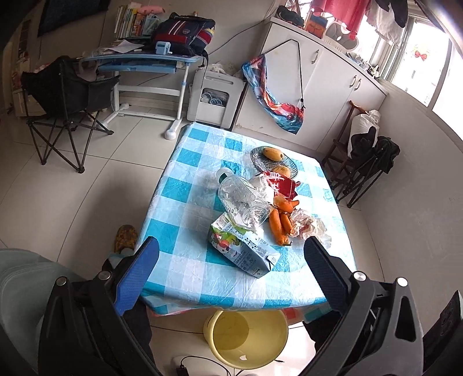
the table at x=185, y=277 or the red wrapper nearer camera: The table
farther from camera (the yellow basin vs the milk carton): The yellow basin
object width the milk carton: 6 cm
